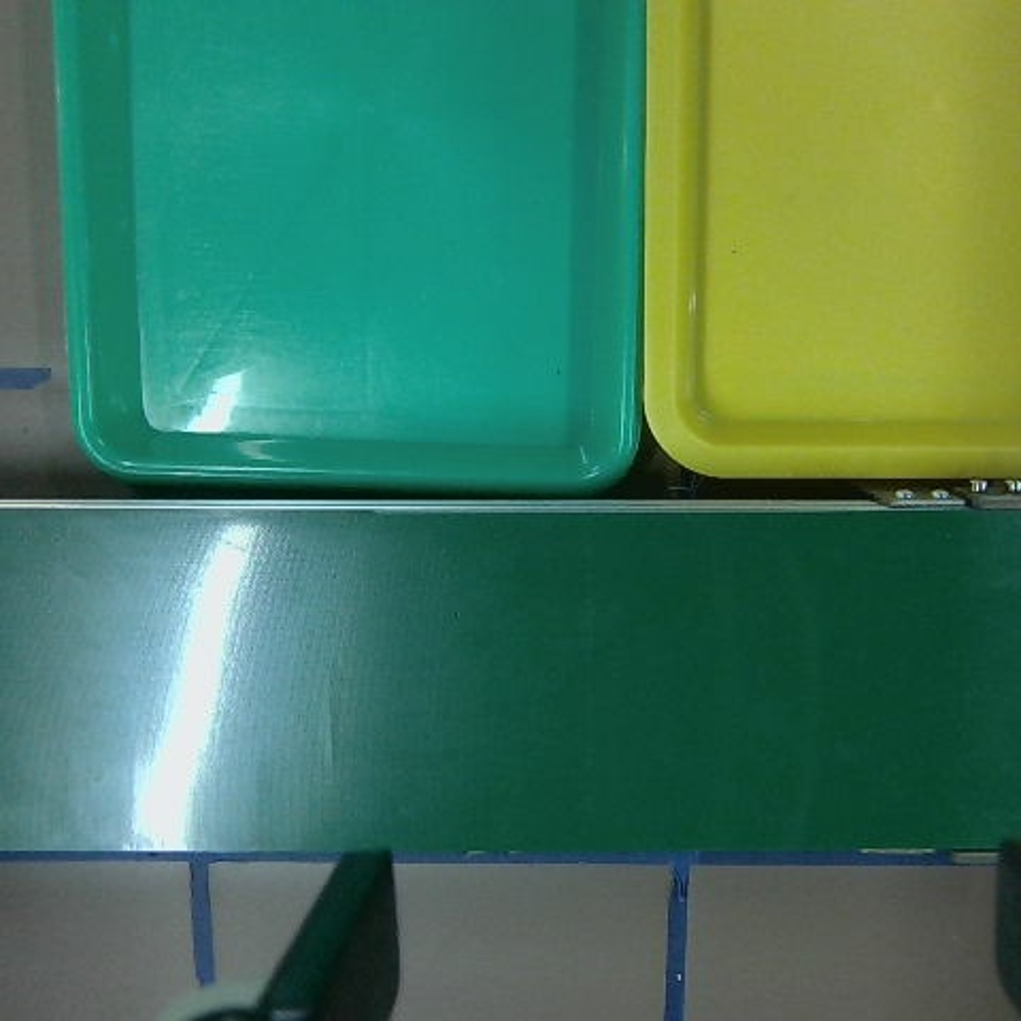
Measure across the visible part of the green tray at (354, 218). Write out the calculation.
Physical span ≈ 24.8 cm
Opposite edges: (67, 245), (639, 245)
Span in the image = 639 − 67 = 572 px
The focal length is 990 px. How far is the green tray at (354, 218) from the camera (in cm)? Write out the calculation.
Distance = focal length × physical span / span in the image = 990 × 24.8 / 572 = 42.9 cm
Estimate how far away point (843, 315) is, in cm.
45.7
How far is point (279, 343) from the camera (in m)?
0.46
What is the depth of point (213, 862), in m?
0.50
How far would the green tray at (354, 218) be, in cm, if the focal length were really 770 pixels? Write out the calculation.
Distance = focal length × physical span / span in the image = 770 × 24.8 / 572 = 33.4 cm
